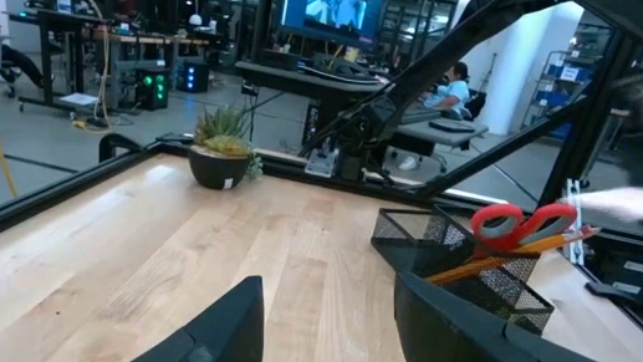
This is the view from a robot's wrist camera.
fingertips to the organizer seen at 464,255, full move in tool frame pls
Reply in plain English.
In the gripper frame, the offset from the fingertips to the organizer seen at 464,255 is 0.17 m right, 0.12 m down and 0.28 m forward.
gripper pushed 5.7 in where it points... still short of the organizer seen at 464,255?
yes
